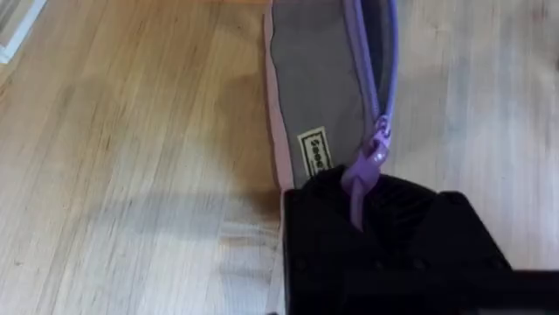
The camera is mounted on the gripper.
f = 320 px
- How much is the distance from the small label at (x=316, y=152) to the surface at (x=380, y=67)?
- 6.3 centimeters
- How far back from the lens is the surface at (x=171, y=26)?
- 28.2 centimeters
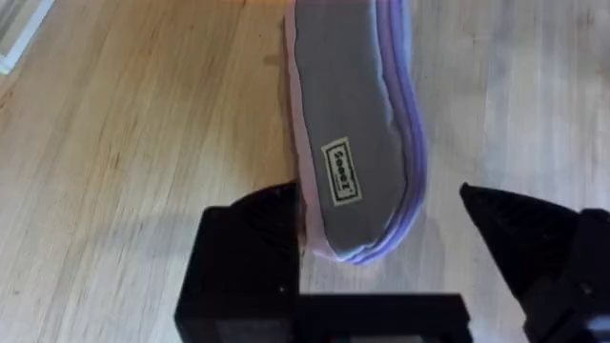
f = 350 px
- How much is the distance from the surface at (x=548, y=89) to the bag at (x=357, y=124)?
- 24.6 centimeters
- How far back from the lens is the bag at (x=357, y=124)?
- 20.4 centimeters
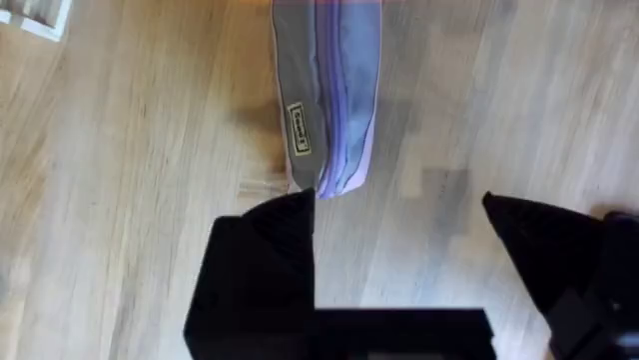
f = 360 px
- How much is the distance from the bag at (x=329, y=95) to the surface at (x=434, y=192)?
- 15.5 centimeters
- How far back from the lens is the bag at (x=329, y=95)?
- 24.3 centimeters
